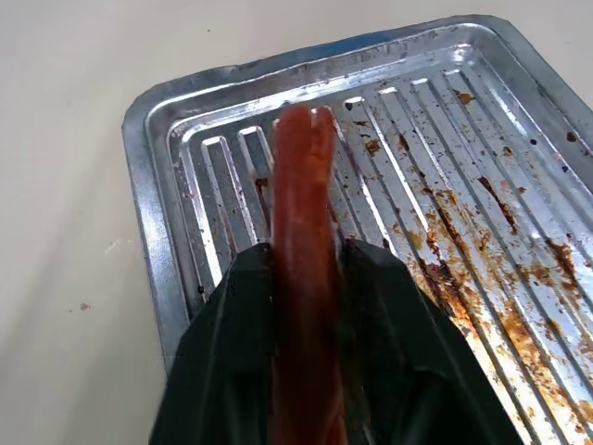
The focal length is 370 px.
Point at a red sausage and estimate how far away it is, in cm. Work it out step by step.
Pixel: (302, 278)
Endpoints: (275, 274), (338, 274)
Apparent span = 338 - 275 = 63 px
Physical span ≈ 1.6 cm
Depth = focal length · physical span / apparent span = 370 · 1.6 / 63 = 9.4 cm
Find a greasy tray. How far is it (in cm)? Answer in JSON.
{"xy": [147, 233], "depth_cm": 10.1}
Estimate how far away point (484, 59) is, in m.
0.13
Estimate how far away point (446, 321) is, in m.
0.07
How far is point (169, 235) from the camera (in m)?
0.10
